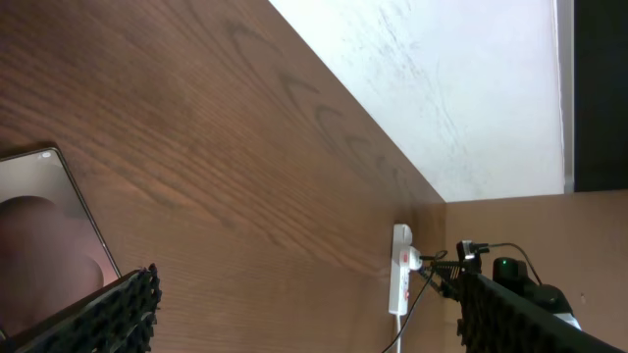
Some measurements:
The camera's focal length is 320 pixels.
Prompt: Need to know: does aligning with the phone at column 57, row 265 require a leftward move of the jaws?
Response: Yes.

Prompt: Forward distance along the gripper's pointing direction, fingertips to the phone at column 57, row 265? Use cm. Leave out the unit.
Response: 12.1

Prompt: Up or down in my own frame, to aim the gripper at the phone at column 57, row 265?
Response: down

